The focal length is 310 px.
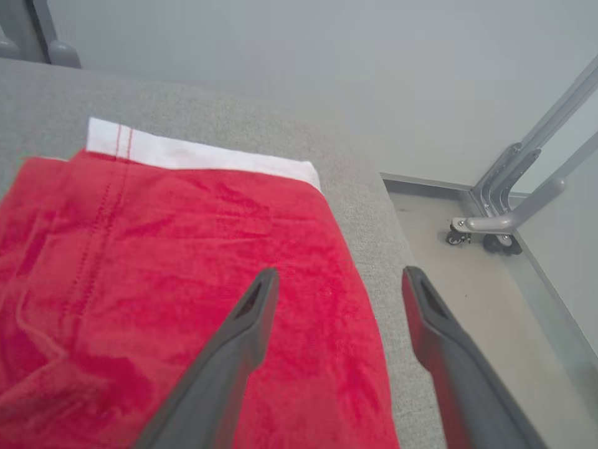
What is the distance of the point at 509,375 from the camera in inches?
21.23

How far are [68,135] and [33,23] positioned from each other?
0.434 m

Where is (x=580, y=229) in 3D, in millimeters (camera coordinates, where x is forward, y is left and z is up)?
(529, -544, -6)

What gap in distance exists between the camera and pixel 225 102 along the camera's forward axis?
29.4cm

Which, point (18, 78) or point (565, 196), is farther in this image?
point (565, 196)

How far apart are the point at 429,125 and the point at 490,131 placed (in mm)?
149

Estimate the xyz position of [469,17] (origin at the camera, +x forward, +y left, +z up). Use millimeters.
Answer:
(506, -285, 350)

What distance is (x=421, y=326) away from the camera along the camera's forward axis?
0.079 m

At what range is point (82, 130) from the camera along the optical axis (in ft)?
0.712

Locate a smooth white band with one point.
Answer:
(197, 154)

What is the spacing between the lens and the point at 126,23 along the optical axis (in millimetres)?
498

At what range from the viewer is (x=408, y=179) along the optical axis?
2.566 feet

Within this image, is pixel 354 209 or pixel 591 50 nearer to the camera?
pixel 354 209

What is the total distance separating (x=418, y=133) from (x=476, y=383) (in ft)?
2.299

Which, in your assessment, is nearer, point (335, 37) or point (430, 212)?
point (335, 37)

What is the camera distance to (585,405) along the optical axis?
0.525 meters

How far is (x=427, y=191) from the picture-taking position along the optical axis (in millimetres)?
831

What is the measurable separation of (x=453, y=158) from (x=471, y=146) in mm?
48
